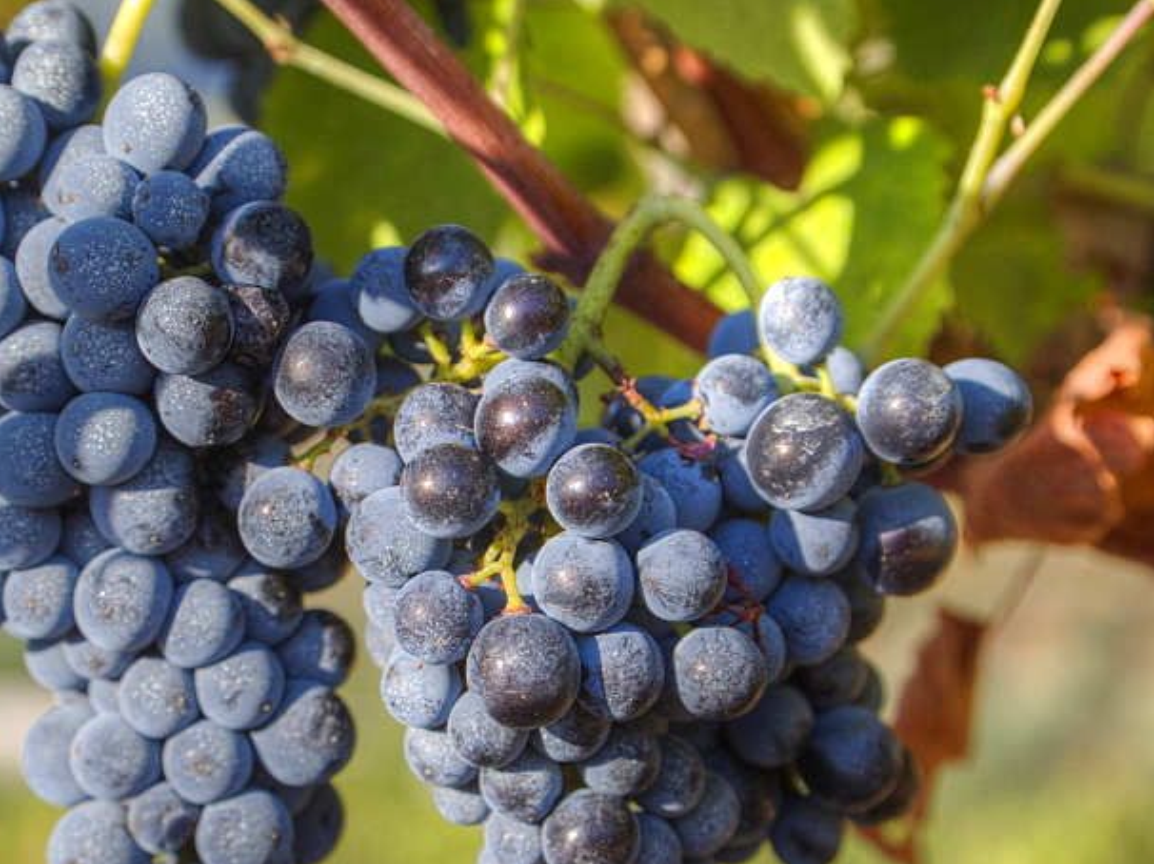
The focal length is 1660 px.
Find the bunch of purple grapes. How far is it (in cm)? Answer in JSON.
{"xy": [107, 480], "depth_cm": 20.1}
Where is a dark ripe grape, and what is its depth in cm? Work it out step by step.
Pixel: (802, 451)
Edge pixels: (747, 476), (855, 429)
Size in the image = sqrt((855 - 747)**2 + (476 - 429)**2) = 118 px
Actual size ~ 1.4 cm
Distance = focal length * actual size / size in the image = 1660 * 1.4 / 118 = 19.7 cm
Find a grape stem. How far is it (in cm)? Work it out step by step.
Pixel: (623, 261)
Edge pixels: (555, 354), (711, 217)
Size in the image = sqrt((711 - 555)**2 + (354 - 217)**2) = 208 px
Actual size ~ 2.6 cm
Distance = focal length * actual size / size in the image = 1660 * 2.6 / 208 = 20.8 cm
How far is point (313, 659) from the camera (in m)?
0.217
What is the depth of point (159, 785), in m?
0.222
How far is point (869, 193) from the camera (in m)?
0.279
